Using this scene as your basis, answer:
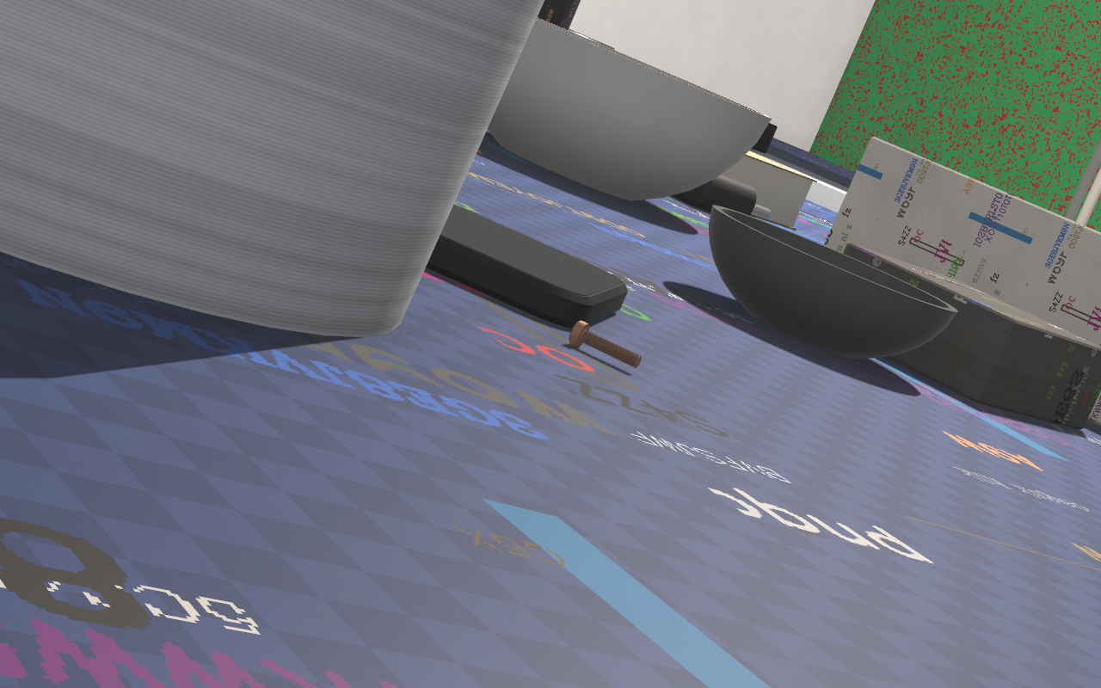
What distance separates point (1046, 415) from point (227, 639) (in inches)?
22.99

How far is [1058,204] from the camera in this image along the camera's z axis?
11.441 feet

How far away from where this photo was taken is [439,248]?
488 mm

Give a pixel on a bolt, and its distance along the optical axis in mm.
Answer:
(601, 345), 465 mm

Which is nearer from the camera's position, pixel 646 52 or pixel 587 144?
pixel 587 144

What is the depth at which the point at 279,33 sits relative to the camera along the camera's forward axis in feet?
1.079

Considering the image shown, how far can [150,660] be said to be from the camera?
18.8 centimetres

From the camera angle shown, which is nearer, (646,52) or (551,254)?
(551,254)

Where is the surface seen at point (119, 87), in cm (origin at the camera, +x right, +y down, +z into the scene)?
(-6.4, -3.8, 32.1)

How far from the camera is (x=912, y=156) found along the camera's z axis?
2.819 ft

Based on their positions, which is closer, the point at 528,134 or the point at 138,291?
the point at 138,291

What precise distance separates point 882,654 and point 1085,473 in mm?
356

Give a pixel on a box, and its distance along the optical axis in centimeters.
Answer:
(999, 351), 71.0 centimeters

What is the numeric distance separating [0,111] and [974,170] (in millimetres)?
3440

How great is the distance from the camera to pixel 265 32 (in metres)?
0.328

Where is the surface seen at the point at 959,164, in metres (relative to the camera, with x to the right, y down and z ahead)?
(0.702, -0.308, 3.683)

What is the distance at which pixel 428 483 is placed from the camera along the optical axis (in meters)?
0.293

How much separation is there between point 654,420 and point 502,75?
0.078 metres

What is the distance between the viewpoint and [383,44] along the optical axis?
0.342 meters
